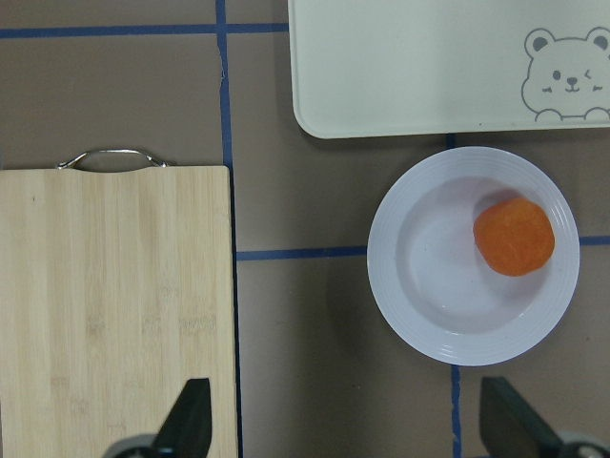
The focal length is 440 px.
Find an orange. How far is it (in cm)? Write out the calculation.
Position in the image: (513, 231)
Edges: (498, 203), (532, 270)
Apparent span = sqrt((532 - 498)**2 + (270 - 203)**2) = 75 px
True span ~ 7.2 cm
Distance from the camera = focal length * true span / apparent span = 440 * 7.2 / 75 = 42.2 cm
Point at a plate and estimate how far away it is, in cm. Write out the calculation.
Position in the image: (464, 314)
Edges: (473, 147), (473, 364)
Apparent span = 364 - 147 = 217 px
True span ~ 22.5 cm
Distance from the camera = focal length * true span / apparent span = 440 * 22.5 / 217 = 45.6 cm
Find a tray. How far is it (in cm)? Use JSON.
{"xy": [388, 67], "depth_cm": 47.0}
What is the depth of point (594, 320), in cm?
49.6
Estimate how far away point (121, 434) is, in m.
0.458
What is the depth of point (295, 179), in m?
0.472
